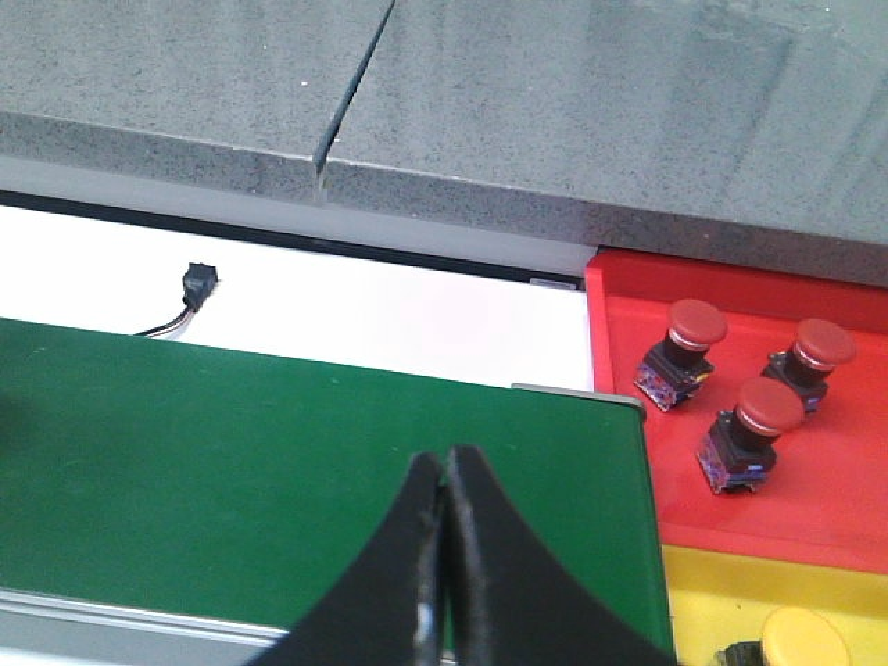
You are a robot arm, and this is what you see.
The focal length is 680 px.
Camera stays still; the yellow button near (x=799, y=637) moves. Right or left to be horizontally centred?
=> left
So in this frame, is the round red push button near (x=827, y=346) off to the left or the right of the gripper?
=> right
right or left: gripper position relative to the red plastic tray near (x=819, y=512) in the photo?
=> left
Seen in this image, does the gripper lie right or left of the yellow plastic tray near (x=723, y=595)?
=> left
